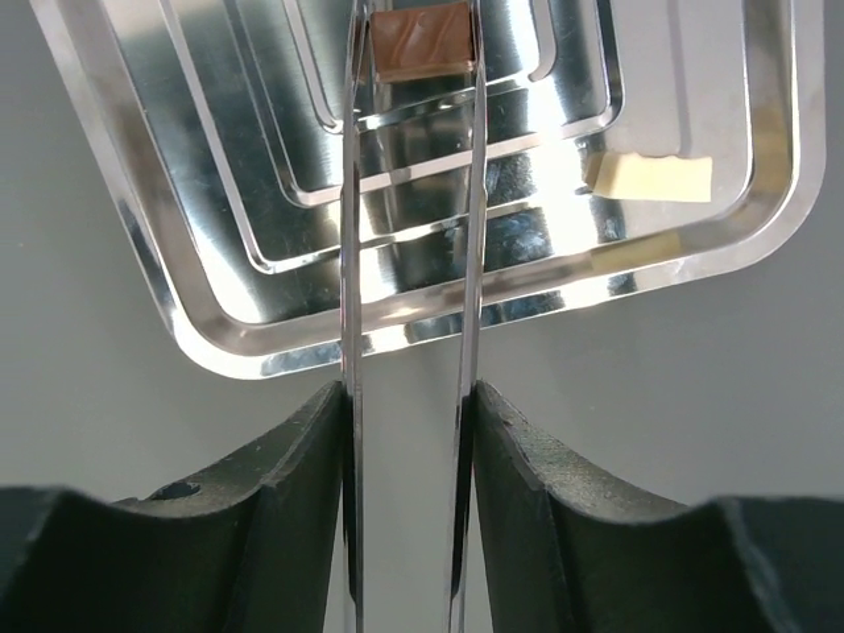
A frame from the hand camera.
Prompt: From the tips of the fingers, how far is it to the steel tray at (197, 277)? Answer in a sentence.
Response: The steel tray at (197, 277) sits 116 millimeters from the gripper's fingertips.

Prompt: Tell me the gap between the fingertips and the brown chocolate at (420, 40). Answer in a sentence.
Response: The Euclidean distance from the gripper fingertips to the brown chocolate at (420, 40) is 120 millimeters.

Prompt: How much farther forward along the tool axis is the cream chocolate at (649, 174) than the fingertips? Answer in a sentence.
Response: The remaining forward travel before the fingers are even with the cream chocolate at (649, 174) is 76 millimeters.

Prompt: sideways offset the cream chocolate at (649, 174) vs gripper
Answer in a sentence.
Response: The left/right gap between the gripper fingers and the cream chocolate at (649, 174) measures 85 millimeters right.

